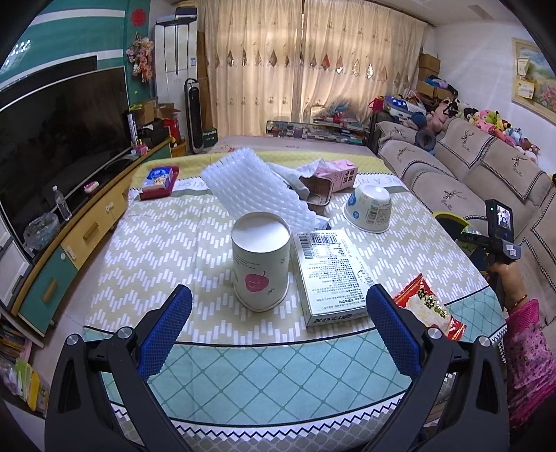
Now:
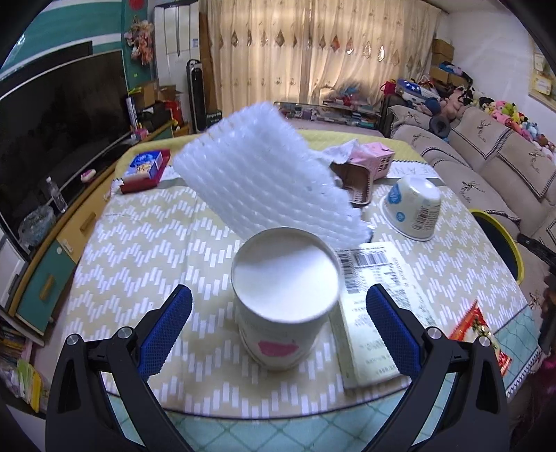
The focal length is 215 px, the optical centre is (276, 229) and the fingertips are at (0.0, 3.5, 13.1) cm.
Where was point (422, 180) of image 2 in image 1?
[375, 186]
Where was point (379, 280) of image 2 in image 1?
[329, 252]
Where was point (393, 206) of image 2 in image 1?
[351, 207]
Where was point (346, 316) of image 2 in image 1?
[304, 274]
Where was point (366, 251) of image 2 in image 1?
[321, 235]
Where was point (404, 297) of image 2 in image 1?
[347, 263]
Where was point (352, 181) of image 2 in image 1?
[319, 190]
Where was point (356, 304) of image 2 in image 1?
[310, 265]
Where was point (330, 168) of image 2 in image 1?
[299, 180]
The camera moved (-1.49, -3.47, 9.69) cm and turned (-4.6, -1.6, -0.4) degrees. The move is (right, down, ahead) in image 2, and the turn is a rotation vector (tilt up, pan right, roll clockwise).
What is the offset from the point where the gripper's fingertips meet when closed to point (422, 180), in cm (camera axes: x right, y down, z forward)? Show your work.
Same point in image 1: (375, 186)
Lens distortion: too large to triangulate
Depth by eye ≈ 23.7 cm
Right of the camera ≈ 19.8 cm
Down from the camera ≈ -6.6 cm
From the fingertips = (right, down, depth) − fingertips = (19.8, -6.6, 23.7) − (0.0, 3.5, 13.1) = (19.8, -10.1, 10.6) cm
Is that point where the fingertips would close? no
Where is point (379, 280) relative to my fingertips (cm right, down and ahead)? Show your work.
Same point in image 1: (329, 252)
Lens distortion: too large to triangulate
Depth by eye ≈ 16.2 cm
Right of the camera ≈ 8.7 cm
Down from the camera ≈ 4.3 cm
From the fingertips = (right, down, depth) − fingertips = (8.7, 4.3, 16.2) − (0.0, 3.5, 13.1) = (8.7, 0.8, 3.1) cm
Is that point where the fingertips would close? no
